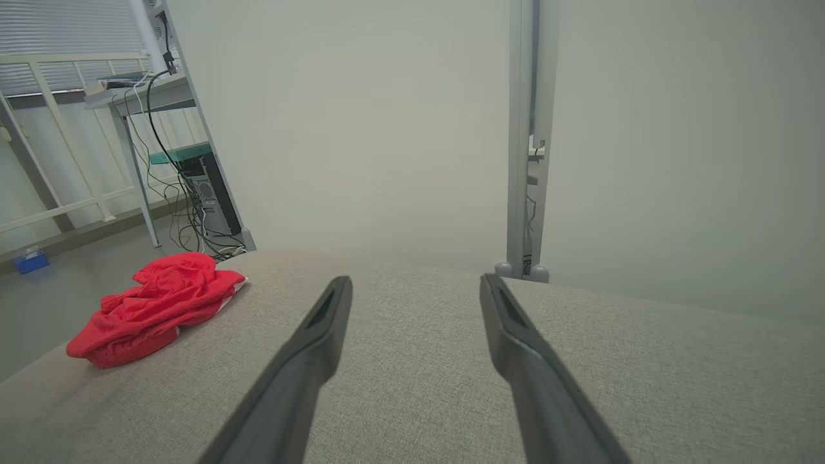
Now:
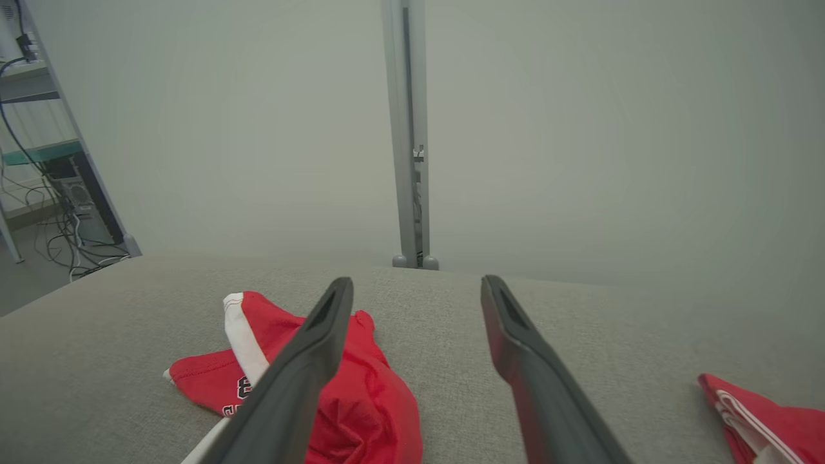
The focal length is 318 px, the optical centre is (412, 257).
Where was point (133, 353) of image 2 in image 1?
[255, 353]
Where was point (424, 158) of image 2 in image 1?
[544, 156]
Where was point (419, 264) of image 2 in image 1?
[525, 273]
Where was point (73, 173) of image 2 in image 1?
[202, 171]
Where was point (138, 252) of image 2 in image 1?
[253, 246]
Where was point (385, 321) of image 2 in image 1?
hidden
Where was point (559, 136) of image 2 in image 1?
[729, 128]
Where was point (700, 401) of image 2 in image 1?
out of view
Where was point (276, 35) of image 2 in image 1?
[391, 32]
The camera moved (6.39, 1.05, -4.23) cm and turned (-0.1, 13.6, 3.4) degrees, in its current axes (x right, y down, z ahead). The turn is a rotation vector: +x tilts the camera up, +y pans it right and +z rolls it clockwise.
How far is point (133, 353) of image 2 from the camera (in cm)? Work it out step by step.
Same point in image 1: (255, 353)
Lens distortion: too large to triangulate
Estimated depth ≈ 33.0 cm
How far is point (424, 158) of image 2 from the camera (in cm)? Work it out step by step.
Same point in image 1: (544, 156)
Lens distortion: small
With the camera's turn undone = (544, 156) rotated by (0.1, -13.6, -3.4) degrees = (456, 157)
Disparity in x = 456 - 424 = 32 px
Pixels from centre = 456 - 412 = 44 px
Depth = (focal length × move right - pixels from centre × move ahead) / disparity = (318 × 6.39 - 44 × (-4.23)) / 32 = (2032.02 - (-186.12)) / 32 = 2218.14 / 32 = 69.3 cm
